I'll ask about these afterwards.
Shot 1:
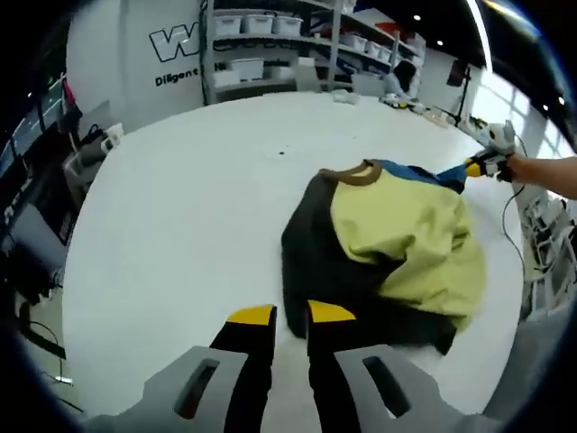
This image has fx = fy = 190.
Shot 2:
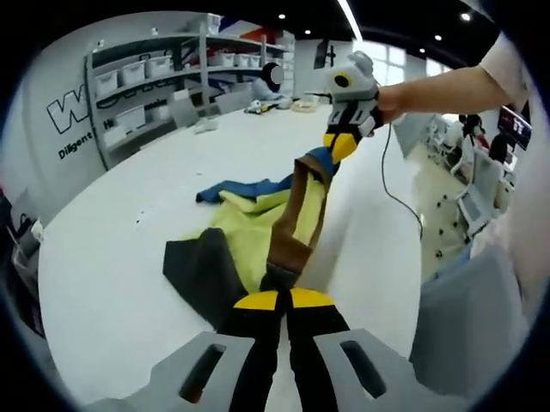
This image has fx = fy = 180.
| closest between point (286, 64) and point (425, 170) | Point (425, 170) |
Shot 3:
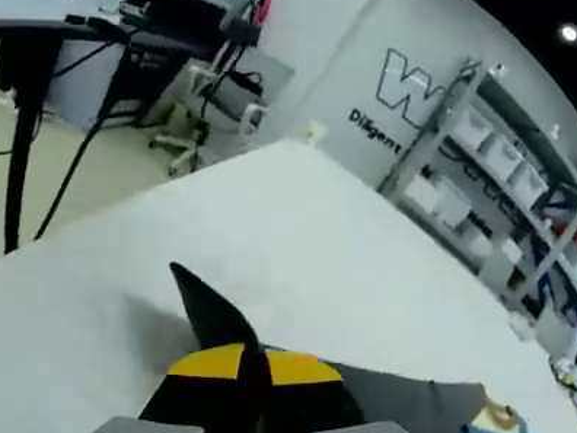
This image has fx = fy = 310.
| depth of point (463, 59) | 2142 mm |
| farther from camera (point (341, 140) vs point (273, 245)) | Point (341, 140) |
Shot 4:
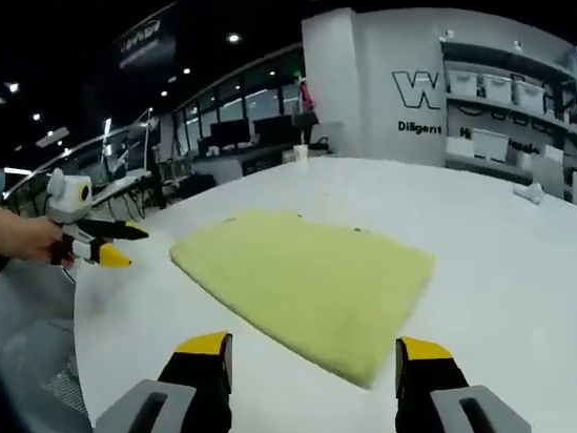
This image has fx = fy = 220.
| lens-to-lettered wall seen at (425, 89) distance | 1843 mm |
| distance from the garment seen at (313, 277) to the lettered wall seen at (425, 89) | 2636 mm |
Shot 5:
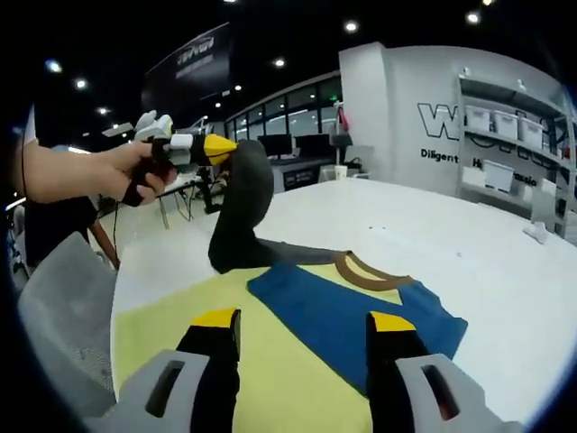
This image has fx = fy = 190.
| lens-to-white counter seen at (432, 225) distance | 434 mm |
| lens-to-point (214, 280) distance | 293 mm |
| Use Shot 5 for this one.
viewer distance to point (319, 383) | 138 mm |
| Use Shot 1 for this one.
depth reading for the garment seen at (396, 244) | 168 mm |
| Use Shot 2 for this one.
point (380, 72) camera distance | 3829 mm |
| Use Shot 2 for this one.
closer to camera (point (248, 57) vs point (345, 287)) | Point (345, 287) |
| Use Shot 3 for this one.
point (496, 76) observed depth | 1619 mm |
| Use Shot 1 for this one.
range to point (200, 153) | 365 mm |
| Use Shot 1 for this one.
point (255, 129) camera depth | 455 mm |
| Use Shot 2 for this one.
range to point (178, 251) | 254 mm |
